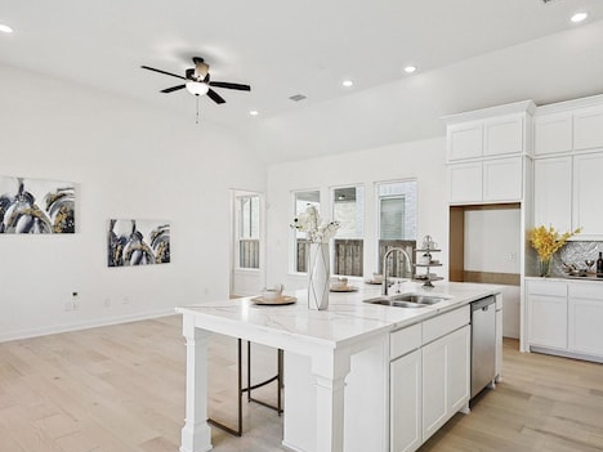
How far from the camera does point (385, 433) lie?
197 centimetres

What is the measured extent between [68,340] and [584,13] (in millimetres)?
6738

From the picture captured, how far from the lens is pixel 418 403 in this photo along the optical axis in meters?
2.23

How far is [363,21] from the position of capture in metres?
3.72

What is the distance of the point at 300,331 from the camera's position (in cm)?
187

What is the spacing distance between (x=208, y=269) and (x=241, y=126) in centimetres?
277

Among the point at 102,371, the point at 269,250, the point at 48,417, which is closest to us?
the point at 48,417

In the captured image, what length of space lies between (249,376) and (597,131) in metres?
4.47

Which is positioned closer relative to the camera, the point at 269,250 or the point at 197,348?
the point at 197,348

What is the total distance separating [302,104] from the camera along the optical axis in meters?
6.19

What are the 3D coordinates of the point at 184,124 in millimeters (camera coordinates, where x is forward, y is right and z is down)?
(7165, -2006, -1769)

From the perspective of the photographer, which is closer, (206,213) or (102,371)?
(102,371)

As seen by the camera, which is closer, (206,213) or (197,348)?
(197,348)

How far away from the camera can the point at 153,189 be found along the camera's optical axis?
6820mm

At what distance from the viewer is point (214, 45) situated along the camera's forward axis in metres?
4.41

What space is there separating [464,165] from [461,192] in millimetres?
351

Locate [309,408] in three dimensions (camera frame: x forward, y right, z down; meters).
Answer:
(2.37, 0.06, 1.12)

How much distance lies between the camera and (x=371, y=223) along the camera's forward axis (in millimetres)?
6753

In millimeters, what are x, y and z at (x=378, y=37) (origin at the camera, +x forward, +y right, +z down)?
(3997, 790, -1906)

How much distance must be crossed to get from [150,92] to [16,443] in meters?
4.79

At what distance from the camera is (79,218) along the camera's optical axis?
19.8ft

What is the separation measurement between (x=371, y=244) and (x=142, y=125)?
4209 millimetres

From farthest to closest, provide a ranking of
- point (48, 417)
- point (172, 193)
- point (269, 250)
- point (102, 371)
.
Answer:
point (269, 250) → point (172, 193) → point (102, 371) → point (48, 417)
